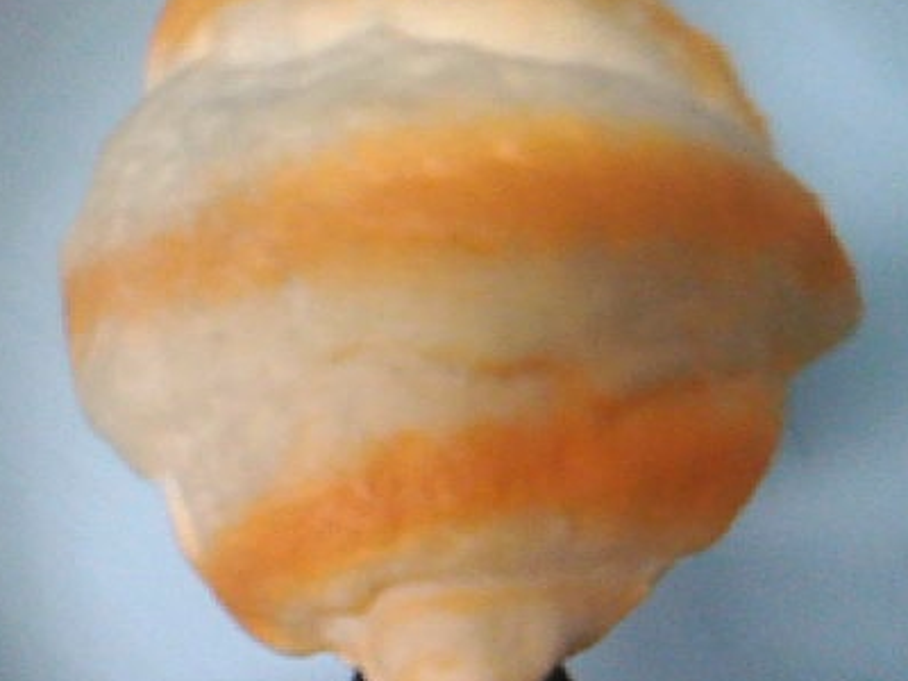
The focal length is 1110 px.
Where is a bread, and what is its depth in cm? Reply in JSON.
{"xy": [452, 282], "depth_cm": 9.9}
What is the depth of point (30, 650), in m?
0.197
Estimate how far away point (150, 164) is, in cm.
11.4
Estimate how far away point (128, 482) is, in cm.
20.8
